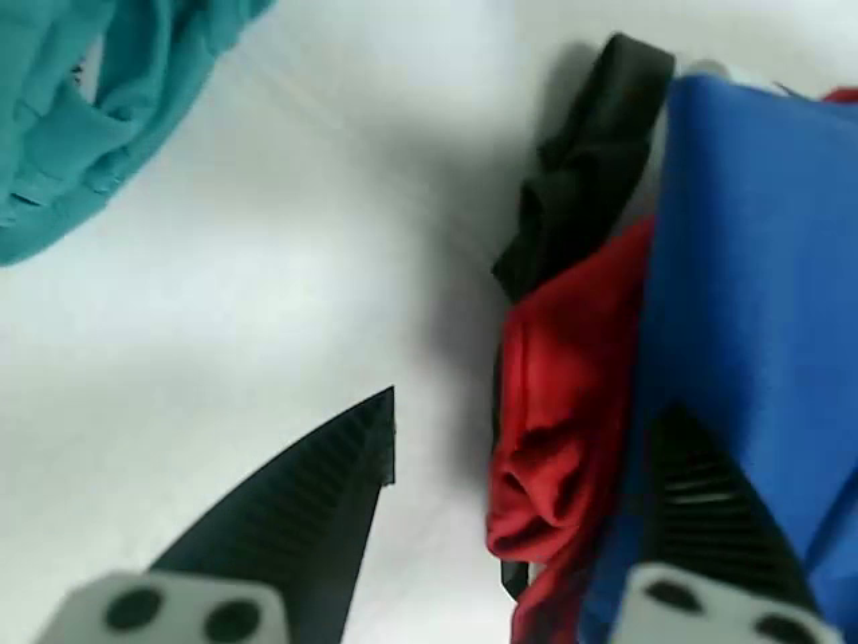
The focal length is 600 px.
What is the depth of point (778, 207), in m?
0.11
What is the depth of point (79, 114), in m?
0.14
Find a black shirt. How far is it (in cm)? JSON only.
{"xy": [590, 149], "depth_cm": 15.5}
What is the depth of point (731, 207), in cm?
10.9
